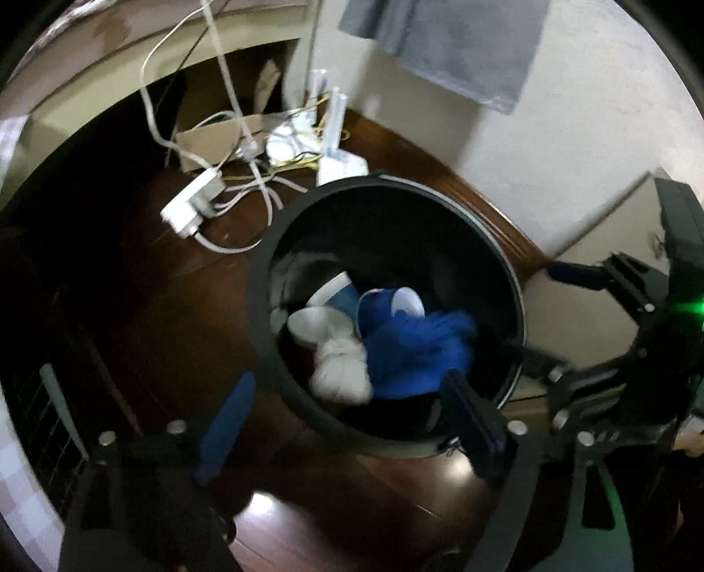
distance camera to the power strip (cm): 41.4
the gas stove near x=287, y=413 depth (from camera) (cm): can't see any gas stove
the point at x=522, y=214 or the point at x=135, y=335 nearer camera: point at x=135, y=335
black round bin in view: yes
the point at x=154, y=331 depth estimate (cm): 37.0
